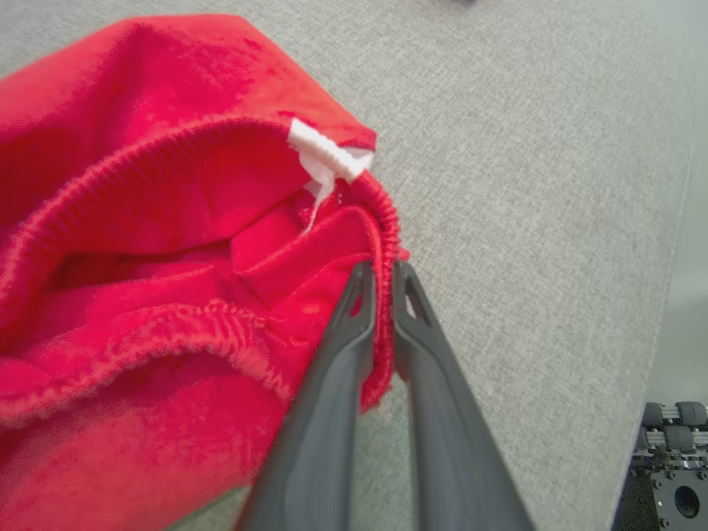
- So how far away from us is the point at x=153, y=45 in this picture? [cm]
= 10.7
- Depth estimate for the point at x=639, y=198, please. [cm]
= 18.1
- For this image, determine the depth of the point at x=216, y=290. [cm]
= 11.3
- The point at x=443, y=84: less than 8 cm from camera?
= no
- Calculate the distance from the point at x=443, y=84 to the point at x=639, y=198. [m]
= 0.121
